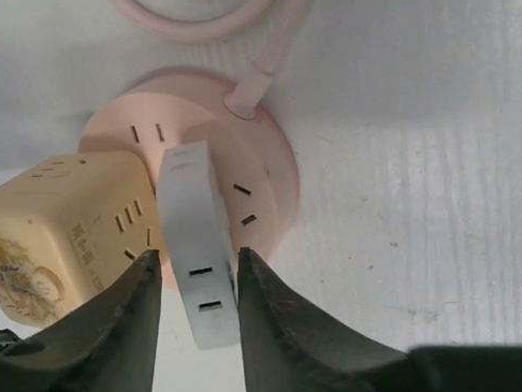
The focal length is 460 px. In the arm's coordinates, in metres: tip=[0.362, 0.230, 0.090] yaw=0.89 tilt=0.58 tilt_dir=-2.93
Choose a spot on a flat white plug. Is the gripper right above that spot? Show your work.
Flat white plug: pixel (196, 210)
Going straight down, the gripper lands at: (203, 252)
Offset right in the picture ≈ -0.003 m
Offset up in the picture ≈ 0.015 m
Picture right, in the arm's axes = (cos(yaw), sin(yaw)) = (cos(0.89), sin(0.89)) = (0.629, 0.777)
Picture up, in the arm's axes = (-sin(yaw), cos(yaw)) = (-0.777, 0.629)
Move = offset right × picture right + offset up × picture up = -0.003 × (0.629, 0.777) + 0.015 × (-0.777, 0.629) = (-0.014, 0.007) m
Goal = tip + move = (0.362, 0.230) + (-0.014, 0.007) = (0.348, 0.237) m
Distance to move = √((-0.014)² + 0.007²) = 0.016 m
Lined up (within 0.02 m)? 0.016 < 0.02, so yes
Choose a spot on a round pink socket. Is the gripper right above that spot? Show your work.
Round pink socket: pixel (266, 161)
Going straight down, the gripper lands at: (203, 252)
Offset right in the picture ≈ 0.001 m
Offset up in the picture ≈ 0.011 m
Picture right, in the arm's axes = (cos(yaw), sin(yaw)) = (cos(0.89), sin(0.89)) = (0.629, 0.777)
Picture up, in the arm's axes = (-sin(yaw), cos(yaw)) = (-0.777, 0.629)
Move = offset right × picture right + offset up × picture up = 0.001 × (0.629, 0.777) + 0.011 × (-0.777, 0.629) = (-0.008, 0.008) m
Goal = tip + move = (0.362, 0.230) + (-0.008, 0.008) = (0.354, 0.238) m
Distance to move = √((-0.008)² + 0.008²) = 0.011 m
Lined up (within 0.02 m)? 0.011 < 0.02, so yes
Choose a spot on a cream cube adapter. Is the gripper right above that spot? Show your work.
Cream cube adapter: pixel (53, 236)
Going straight down, the gripper lands at: (203, 252)
Offset right in the picture ≈ -0.047 m
Offset up in the picture ≈ 0.003 m
Picture right, in the arm's axes = (cos(yaw), sin(yaw)) = (cos(0.89), sin(0.89)) = (0.629, 0.777)
Picture up, in the arm's axes = (-sin(yaw), cos(yaw)) = (-0.777, 0.629)
Move = offset right × picture right + offset up × picture up = -0.047 × (0.629, 0.777) + 0.003 × (-0.777, 0.629) = (-0.032, -0.035) m
Goal = tip + move = (0.362, 0.230) + (-0.032, -0.035) = (0.330, 0.195) m
Distance to move = √((-0.032)² + (-0.035)²) = 0.047 m
Lined up (within 0.02 m)? 0.047 ≥ 0.02, so no
